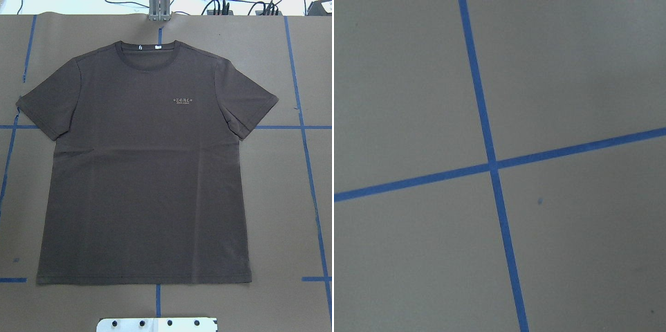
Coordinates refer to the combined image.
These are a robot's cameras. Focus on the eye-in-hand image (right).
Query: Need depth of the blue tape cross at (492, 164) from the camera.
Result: 39.2 centimeters
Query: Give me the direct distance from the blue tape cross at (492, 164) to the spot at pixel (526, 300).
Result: 16.6 centimeters
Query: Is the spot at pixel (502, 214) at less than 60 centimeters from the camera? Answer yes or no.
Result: Yes
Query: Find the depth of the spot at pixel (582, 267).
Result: 38.0 centimeters
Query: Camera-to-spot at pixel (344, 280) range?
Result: 38.7 centimeters
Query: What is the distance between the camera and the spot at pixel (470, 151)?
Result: 39.3 centimeters
